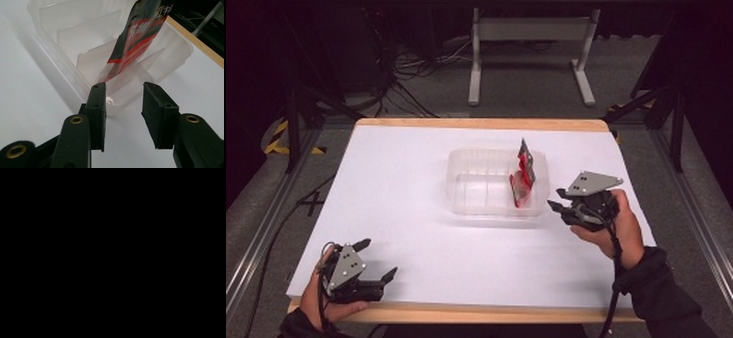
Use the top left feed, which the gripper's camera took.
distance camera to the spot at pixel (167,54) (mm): 245
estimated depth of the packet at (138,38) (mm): 171
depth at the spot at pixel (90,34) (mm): 263
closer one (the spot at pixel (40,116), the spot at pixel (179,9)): spot at pixel (40,116)
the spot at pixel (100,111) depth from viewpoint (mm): 72
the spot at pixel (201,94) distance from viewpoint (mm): 298
